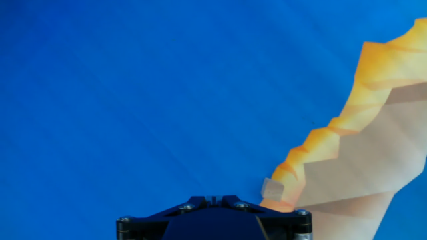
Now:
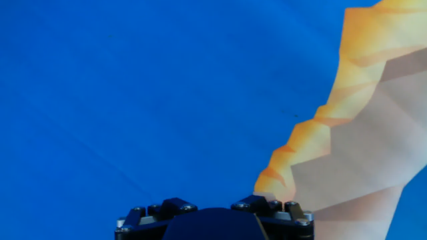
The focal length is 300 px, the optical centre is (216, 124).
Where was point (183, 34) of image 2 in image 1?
[231, 45]
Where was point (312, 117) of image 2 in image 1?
[326, 126]
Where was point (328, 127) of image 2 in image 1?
[338, 135]
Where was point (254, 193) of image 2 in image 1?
[270, 181]
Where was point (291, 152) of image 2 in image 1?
[305, 152]
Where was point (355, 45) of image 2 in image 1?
[368, 72]
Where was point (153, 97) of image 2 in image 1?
[200, 92]
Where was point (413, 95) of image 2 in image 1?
[411, 118]
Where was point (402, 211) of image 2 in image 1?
[391, 214]
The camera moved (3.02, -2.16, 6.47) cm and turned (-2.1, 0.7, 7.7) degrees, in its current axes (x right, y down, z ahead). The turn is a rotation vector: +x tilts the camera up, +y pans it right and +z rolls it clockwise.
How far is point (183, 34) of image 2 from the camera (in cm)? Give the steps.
In image 1: (231, 45)
Lens distortion: small
Corrected for the turn = (231, 45) rotated by (2.1, -0.7, -7.7) degrees = (216, 32)
Shift in x = 216 - 183 = 33 px
Pixels from centre = 216 - 216 = 0 px
Depth = (focal length * move right - pixels from centre * move ahead) / shift = (300 * 3.02 - 0 * 6.47) / 33 = (906 - 0) / 33 = 906 / 33 = 27.5 cm
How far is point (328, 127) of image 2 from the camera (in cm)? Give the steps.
In image 1: (338, 135)
Lens distortion: small
Corrected for the turn = (338, 135) rotated by (2.1, -0.7, -7.7) degrees = (333, 108)
Shift in y = 108 - 127 = -19 px
Pixels from centre = 108 - 124 = -16 px
Depth = (focal length * move down - pixels from centre * move ahead) / shift = (300 * (-2.16) - (-16) * 6.47) / (-19) = (-648 - (-103.52)) / (-19) = -544.48 / (-19) = 28.7 cm
